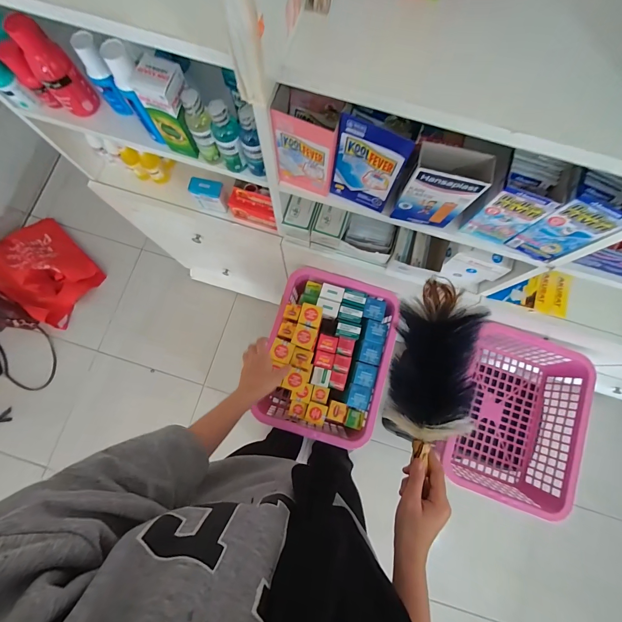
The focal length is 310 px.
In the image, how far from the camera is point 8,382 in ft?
4.325

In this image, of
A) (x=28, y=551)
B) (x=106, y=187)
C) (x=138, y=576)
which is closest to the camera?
(x=28, y=551)

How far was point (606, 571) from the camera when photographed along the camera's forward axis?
1.299 meters

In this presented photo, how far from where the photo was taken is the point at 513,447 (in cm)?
87.3

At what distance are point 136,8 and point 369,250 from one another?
1.686 feet

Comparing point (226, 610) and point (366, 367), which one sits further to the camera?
point (366, 367)

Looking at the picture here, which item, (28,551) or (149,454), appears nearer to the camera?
(28,551)

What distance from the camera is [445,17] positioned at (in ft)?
1.189

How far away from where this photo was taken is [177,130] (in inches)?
18.95

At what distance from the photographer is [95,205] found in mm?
1350

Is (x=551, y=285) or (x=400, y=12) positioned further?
(x=551, y=285)

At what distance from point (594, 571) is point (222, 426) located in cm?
184.6

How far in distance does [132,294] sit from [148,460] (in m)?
1.247

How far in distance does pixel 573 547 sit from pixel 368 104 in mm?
1966

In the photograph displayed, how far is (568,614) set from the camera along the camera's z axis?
4.401ft

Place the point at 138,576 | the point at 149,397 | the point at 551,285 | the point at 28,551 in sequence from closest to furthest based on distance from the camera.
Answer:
1. the point at 28,551
2. the point at 138,576
3. the point at 551,285
4. the point at 149,397

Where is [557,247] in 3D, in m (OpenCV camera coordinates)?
(0.375, -0.097, 0.471)

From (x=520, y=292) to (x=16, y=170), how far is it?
77.50 inches

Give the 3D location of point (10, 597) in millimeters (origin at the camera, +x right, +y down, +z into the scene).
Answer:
(-152, 145, 157)

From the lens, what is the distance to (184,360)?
139.3cm

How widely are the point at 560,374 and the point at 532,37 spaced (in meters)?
0.824

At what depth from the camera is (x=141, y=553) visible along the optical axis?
205mm

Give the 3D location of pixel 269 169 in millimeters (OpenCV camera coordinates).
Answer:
(-67, -228, 499)
